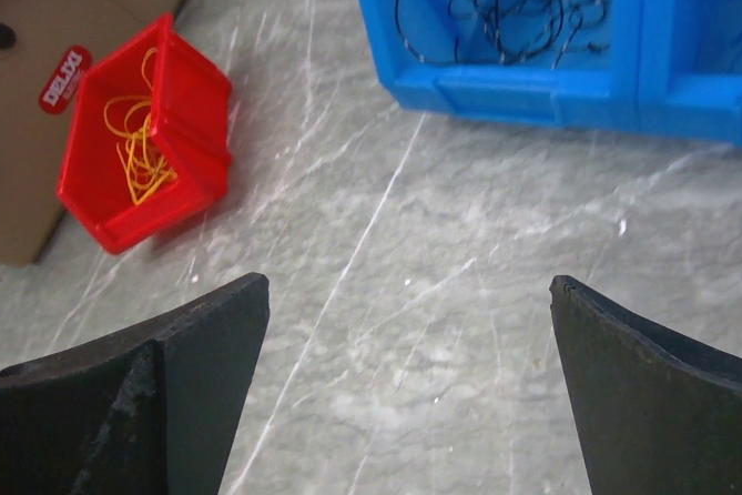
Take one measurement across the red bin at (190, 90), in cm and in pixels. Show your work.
True size ≈ 17.5 cm
Opposite edges: (61, 200), (229, 81)
Size in pixels = √((229 - 61)² + (200 - 81)²) = 206 px
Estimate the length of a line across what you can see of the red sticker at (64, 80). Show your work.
True size ≈ 7.9 cm
Opposite edges: (46, 112), (84, 48)
Size in pixels = √((84 - 46)² + (112 - 48)²) = 74 px
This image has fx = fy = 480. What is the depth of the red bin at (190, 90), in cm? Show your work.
Distance = focal length × true size / size in pixels = 480 × 17.5 / 206 = 40.8 cm
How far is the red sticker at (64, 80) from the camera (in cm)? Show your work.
Distance = focal length × true size / size in pixels = 480 × 7.9 / 74 = 51.2 cm
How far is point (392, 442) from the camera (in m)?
0.269
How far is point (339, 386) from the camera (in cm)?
29.7
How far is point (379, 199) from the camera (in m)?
0.337
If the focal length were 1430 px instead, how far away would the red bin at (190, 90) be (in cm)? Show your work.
Distance = focal length × true size / size in pixels = 1430 × 17.5 / 206 = 121.5 cm
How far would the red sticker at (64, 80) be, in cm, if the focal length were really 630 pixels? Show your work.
Distance = focal length × true size / size in pixels = 630 × 7.9 / 74 = 67.3 cm
